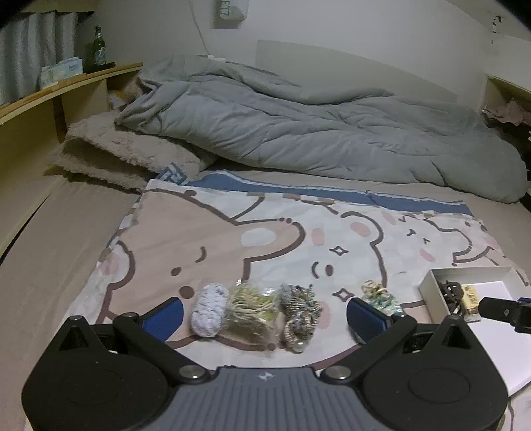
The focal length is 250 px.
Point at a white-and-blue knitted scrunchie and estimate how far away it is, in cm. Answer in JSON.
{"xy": [209, 309], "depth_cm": 31.5}
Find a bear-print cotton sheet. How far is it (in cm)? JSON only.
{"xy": [232, 238], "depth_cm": 46.8}
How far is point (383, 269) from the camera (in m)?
0.432
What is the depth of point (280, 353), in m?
0.305
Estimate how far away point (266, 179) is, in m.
0.679
